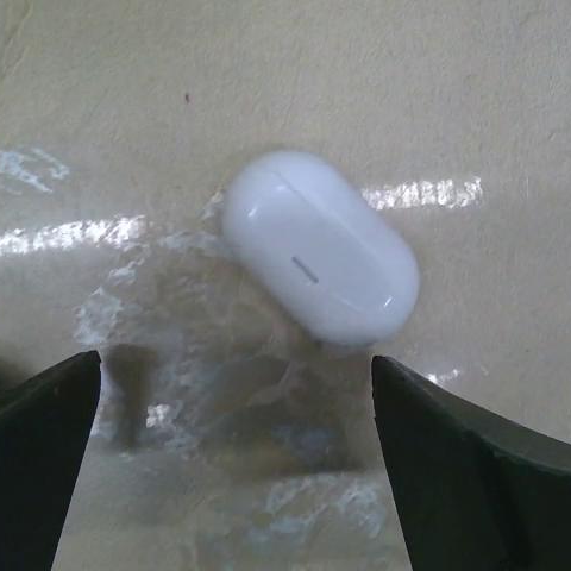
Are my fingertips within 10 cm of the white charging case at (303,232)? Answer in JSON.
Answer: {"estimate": true}
